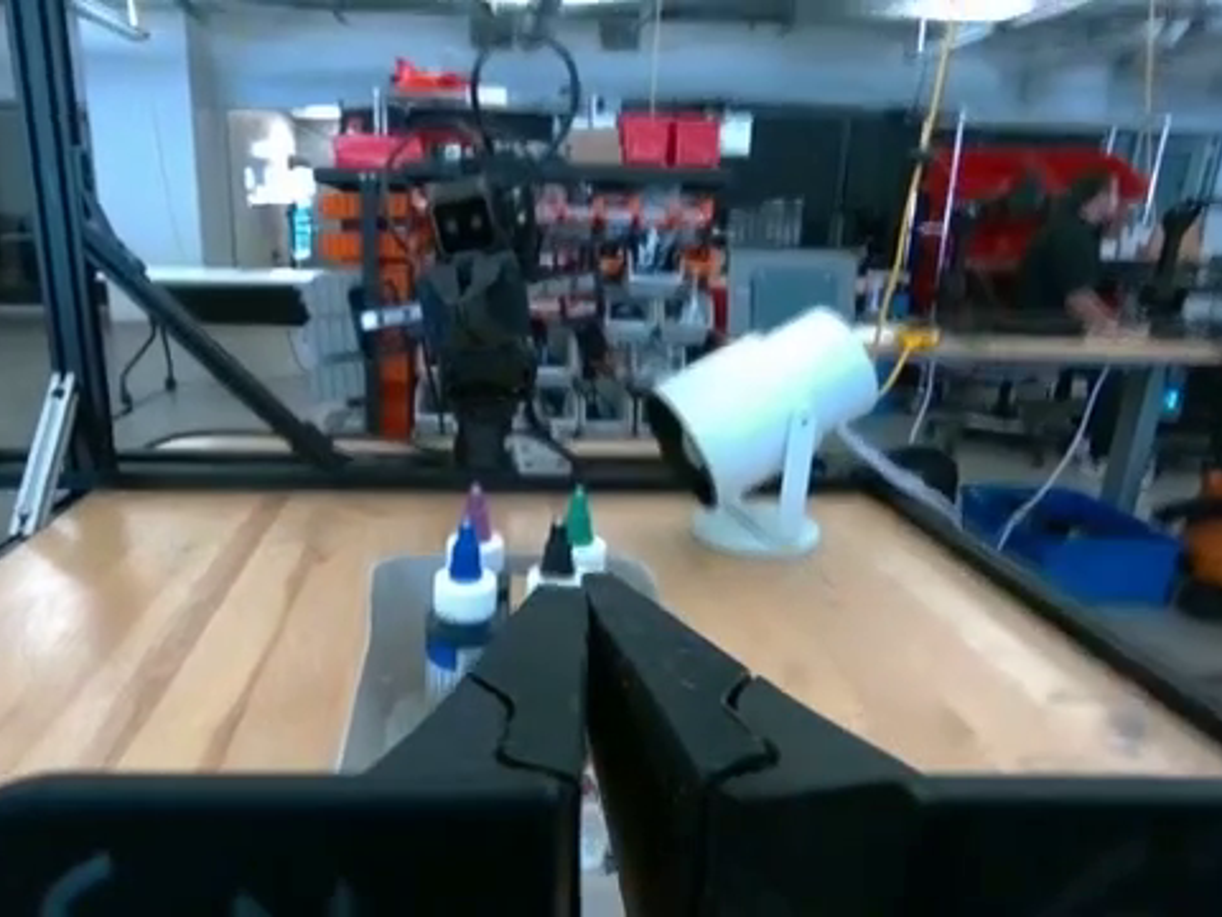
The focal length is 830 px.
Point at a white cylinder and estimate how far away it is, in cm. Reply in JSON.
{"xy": [793, 368], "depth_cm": 60.4}
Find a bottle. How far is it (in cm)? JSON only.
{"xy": [464, 584], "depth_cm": 35.5}
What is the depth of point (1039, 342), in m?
2.37
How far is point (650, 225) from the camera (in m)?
2.25
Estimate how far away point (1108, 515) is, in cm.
251.2
